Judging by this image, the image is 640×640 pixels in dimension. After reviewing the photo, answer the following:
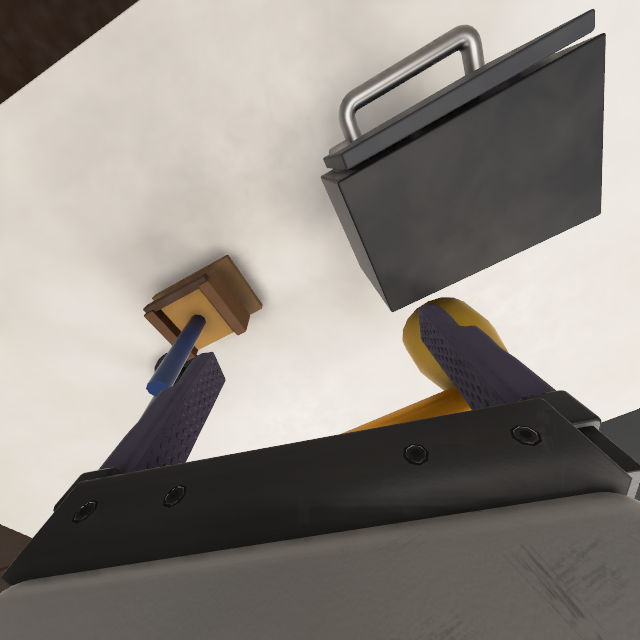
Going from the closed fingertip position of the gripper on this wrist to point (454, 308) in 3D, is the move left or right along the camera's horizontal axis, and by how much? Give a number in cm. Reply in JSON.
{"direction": "right", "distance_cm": 13.0}

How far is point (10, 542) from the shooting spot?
81.82 inches

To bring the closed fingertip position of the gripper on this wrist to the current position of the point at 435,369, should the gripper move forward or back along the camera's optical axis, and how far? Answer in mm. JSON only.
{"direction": "forward", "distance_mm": 97}

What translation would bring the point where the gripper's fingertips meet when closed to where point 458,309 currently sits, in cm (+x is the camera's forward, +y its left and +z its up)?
(11.2, -13.3, 2.4)

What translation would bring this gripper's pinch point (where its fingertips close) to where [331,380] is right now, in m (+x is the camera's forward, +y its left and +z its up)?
(0.432, -0.026, -0.113)

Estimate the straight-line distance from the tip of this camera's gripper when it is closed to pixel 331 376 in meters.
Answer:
0.440

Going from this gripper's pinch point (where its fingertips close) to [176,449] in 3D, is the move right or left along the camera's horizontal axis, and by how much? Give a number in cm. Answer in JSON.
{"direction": "left", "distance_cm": 5.3}

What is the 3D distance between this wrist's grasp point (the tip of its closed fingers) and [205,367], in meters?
0.058

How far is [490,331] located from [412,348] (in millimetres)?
70

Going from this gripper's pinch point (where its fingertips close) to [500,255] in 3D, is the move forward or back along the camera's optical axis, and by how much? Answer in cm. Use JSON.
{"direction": "forward", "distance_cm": 10.4}

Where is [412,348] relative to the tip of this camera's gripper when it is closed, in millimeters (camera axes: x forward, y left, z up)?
(129, -95, -15)

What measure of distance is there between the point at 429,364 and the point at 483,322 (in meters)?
0.061

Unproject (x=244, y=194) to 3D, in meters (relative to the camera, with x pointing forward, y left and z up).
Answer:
(0.400, 0.108, 0.180)

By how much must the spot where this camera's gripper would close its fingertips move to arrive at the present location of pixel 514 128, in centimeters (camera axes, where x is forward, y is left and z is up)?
(5.5, -14.6, 15.6)

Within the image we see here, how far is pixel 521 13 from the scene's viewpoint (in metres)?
0.335

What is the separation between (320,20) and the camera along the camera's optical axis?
0.321 m

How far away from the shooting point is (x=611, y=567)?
0.112 feet

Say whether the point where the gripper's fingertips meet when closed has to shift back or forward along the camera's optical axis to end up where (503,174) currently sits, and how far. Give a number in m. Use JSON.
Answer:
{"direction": "forward", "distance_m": 0.070}

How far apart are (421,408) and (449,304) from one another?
0.110 metres

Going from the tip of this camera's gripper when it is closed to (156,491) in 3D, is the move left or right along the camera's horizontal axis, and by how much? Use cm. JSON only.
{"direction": "left", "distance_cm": 3.4}
